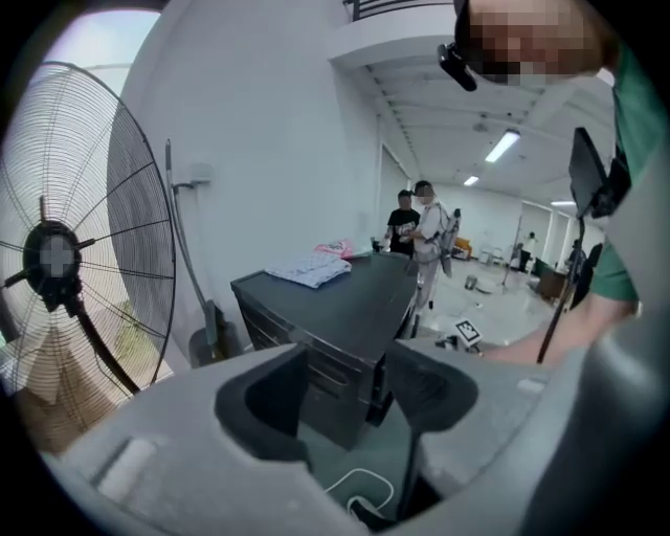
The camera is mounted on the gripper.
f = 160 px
Determine the distance from the machine at pixel <335, 303> to point <420, 255>. (in cm) A rough figure will do. Answer: About 158 centimetres.
Give me the range from the camera to point <420, 255>. (in cm) A rough figure will do. Answer: About 166 centimetres.
From where this photo was taken, how far away is the machine at pixel <335, 303>? (in cm) A rough figure will do. Answer: About 37 centimetres.
Please verify whether the lens is less than 30 centimetres from point <206, 304>. (Y/N) Answer: N.
